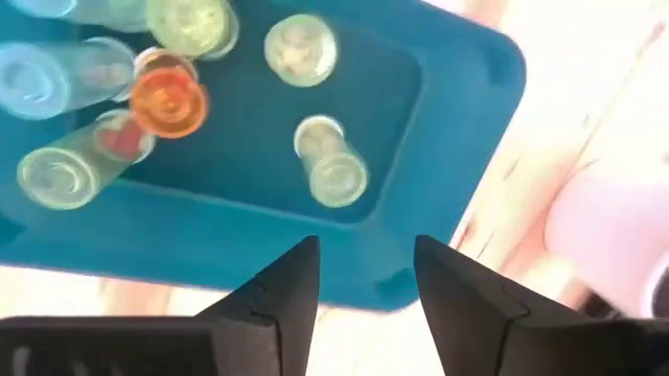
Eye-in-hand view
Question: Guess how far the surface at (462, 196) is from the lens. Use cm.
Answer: 14.5 centimetres.

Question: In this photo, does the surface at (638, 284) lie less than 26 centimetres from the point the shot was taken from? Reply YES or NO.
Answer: YES.

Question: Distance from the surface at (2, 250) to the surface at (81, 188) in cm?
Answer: 3.3 centimetres.

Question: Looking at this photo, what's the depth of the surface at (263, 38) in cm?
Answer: 16.2 centimetres.

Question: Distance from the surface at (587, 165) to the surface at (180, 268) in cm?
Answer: 25.4 centimetres.

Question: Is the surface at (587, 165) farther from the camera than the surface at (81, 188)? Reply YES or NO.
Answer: YES.

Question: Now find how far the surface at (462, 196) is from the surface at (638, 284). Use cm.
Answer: 12.9 centimetres.

